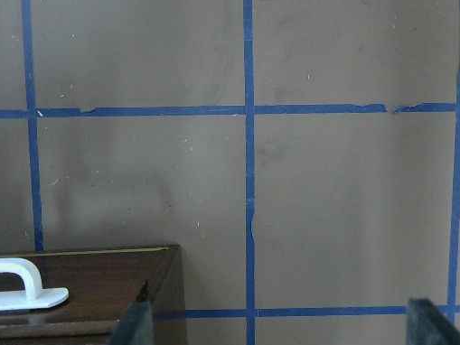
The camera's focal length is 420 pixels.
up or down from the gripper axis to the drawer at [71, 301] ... down
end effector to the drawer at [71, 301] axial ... 18.7 cm
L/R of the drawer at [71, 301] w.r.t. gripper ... left
